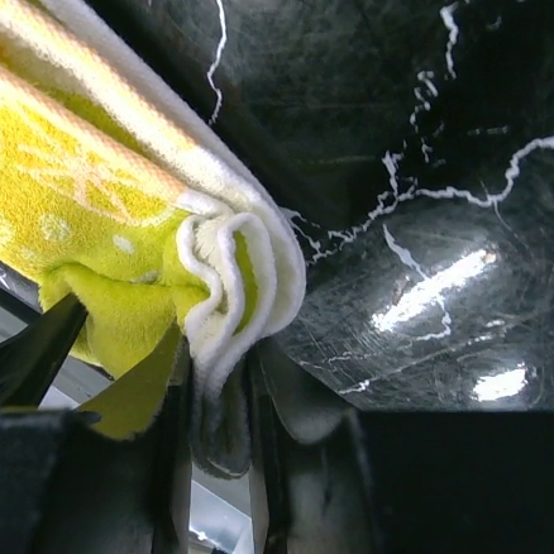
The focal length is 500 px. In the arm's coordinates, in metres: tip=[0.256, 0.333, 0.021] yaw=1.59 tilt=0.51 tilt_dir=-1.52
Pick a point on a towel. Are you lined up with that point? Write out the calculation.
Towel: pixel (1, 99)
Spot straight below the gripper: (241, 285)
Offset right in the picture ≈ -0.059 m
Offset up in the picture ≈ 0.059 m
Picture right, in the arm's axes = (cos(yaw), sin(yaw)) = (cos(1.59), sin(1.59)) = (-0.019, 1.000)
Picture up, in the arm's axes = (-sin(yaw), cos(yaw)) = (-1.000, -0.019)
Move = offset right × picture right + offset up × picture up = -0.059 × (-0.019, 1.000) + 0.059 × (-1.000, -0.019) = (-0.058, -0.060) m
New position = tip + move = (0.256, 0.333) + (-0.058, -0.060) = (0.198, 0.273) m
Length of the move = √((-0.058)² + (-0.060)²) = 0.083 m
Lined up (within 0.02 m)? 0.083 ≥ 0.02, so no
